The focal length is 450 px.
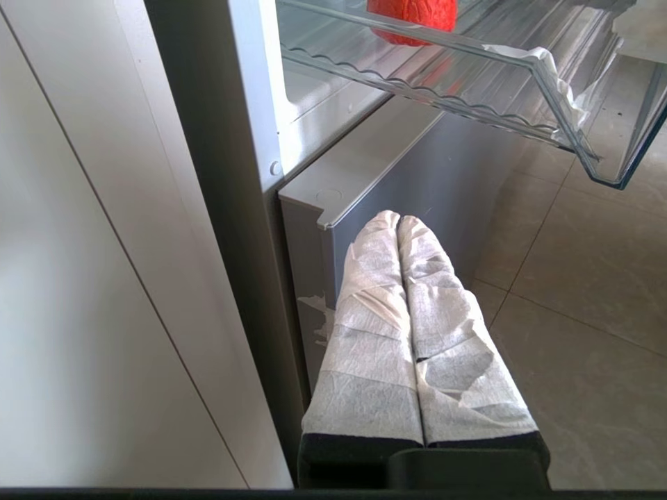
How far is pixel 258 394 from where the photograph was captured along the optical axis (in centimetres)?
49.7

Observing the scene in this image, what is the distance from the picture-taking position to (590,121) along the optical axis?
0.285 meters

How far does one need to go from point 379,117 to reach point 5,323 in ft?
1.043

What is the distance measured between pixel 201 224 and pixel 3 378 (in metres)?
0.141

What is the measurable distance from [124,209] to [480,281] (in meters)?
1.166

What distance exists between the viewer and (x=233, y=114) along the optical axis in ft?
0.972

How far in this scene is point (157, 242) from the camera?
296 mm

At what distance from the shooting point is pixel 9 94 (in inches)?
7.71

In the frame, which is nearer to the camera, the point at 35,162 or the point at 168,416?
the point at 35,162

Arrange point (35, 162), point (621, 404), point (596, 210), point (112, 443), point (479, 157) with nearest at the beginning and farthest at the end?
point (35, 162)
point (112, 443)
point (479, 157)
point (621, 404)
point (596, 210)

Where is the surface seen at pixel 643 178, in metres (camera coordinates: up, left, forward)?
(0.251, -1.095, 1.548)

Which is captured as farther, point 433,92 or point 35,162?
point 433,92

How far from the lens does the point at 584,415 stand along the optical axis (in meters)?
0.994

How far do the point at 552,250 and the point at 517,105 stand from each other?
3.871ft

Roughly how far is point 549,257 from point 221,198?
4.025 ft

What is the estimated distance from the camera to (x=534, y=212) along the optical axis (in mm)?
1474

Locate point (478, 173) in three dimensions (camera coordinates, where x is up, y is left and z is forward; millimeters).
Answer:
(117, -222, 689)

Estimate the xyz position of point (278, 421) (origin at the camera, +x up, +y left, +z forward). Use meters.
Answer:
(-0.219, 0.070, 0.579)

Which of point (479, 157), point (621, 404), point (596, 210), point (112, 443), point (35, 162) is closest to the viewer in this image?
point (35, 162)

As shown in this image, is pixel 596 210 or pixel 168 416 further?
pixel 596 210

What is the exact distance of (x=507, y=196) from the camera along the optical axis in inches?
60.53

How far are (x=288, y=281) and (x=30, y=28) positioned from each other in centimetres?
24.9

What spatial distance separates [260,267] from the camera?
38.4cm
